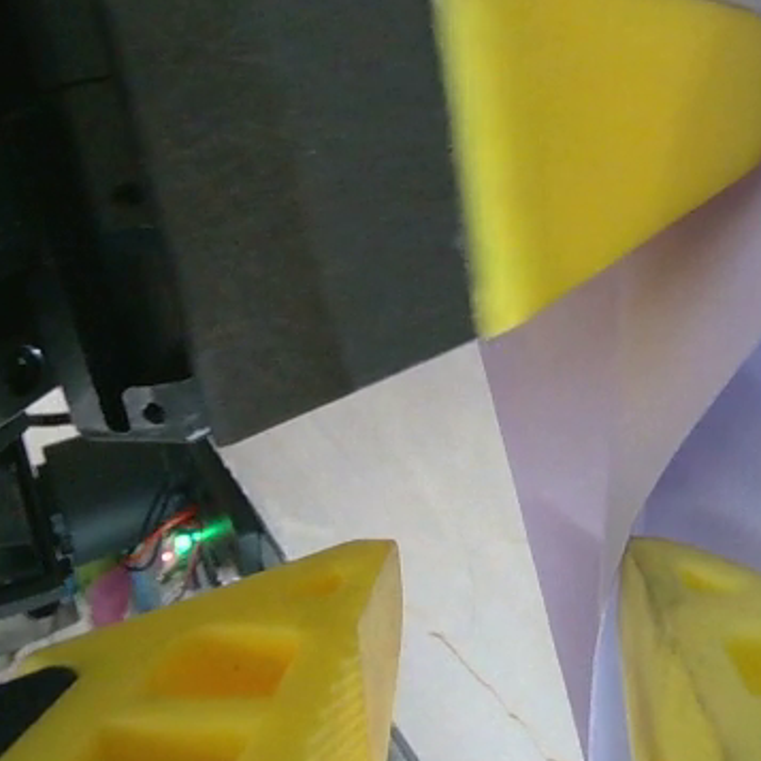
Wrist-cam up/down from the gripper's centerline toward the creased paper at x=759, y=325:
up
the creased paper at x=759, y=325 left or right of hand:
right
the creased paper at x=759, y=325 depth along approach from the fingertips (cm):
2.0
